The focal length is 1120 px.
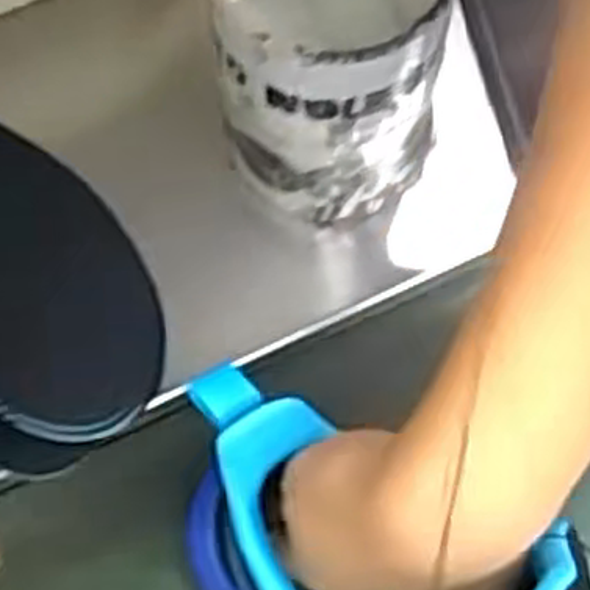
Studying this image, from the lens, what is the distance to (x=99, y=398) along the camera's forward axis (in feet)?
1.28

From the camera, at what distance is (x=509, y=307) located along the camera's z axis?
265mm

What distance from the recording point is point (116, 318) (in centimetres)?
40.1

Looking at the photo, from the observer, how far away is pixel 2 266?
39.5cm

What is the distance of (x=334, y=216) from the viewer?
1.490 ft

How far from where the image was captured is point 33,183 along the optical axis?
40.5cm

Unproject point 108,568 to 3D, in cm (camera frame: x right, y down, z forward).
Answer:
(-7.4, 10.9, 43.7)

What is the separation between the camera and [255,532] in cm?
34.9

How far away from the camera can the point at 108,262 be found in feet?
1.33

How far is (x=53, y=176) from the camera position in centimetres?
40.7
